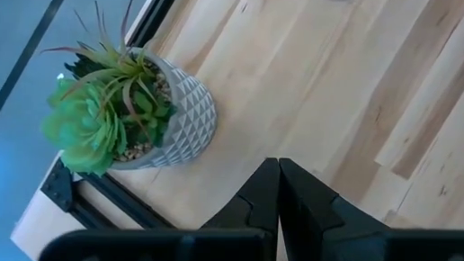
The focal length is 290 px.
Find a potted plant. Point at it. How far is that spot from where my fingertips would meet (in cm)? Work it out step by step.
Where the fingertips would meet: pixel (282, 173), depth ≈ 11.0 cm
Potted plant: pixel (130, 121), depth ≈ 27.7 cm
Forward = object depth − fingertip depth = 27.7 − 11.0 = 16.7 cm
Right of the fingertips ≈ -12.9 cm
Down from the fingertips ≈ -2.0 cm
Distance = √(forward² + right² + down²) = √(16.7² + (-12.9)² + (-2.0)²) = 21.2 cm
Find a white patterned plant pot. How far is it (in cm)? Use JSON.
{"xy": [188, 134], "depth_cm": 32.5}
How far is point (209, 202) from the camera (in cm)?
40.3
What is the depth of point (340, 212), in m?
0.066
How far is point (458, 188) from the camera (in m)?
0.334
